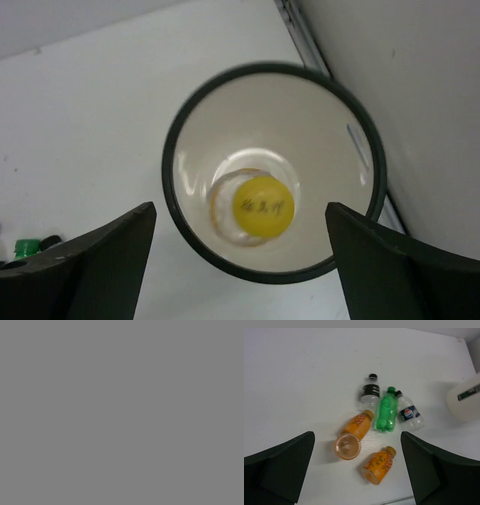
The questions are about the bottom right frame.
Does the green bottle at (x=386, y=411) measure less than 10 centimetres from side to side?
yep

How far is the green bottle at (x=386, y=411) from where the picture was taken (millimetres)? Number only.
471

